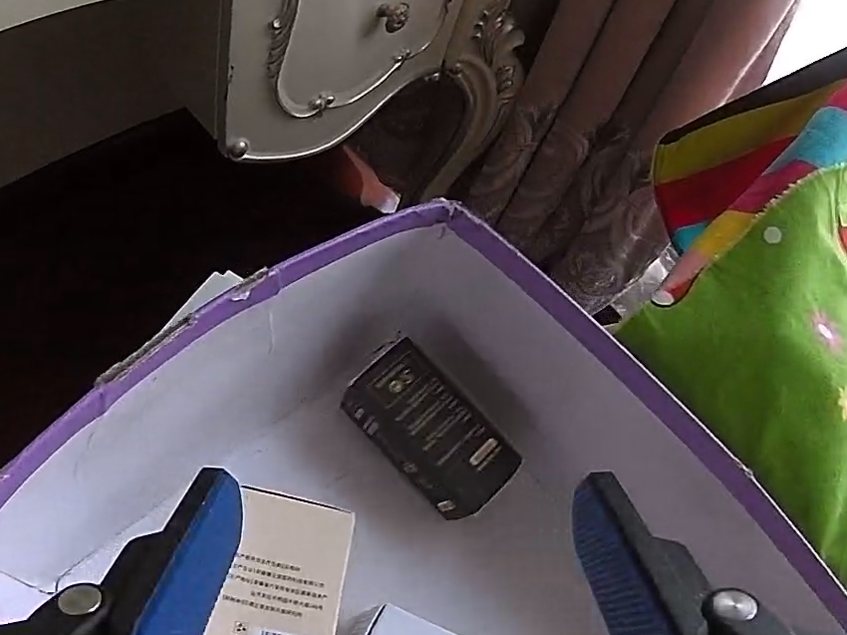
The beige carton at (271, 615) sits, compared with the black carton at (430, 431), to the left in the photo.
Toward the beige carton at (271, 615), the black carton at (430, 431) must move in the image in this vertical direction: down.
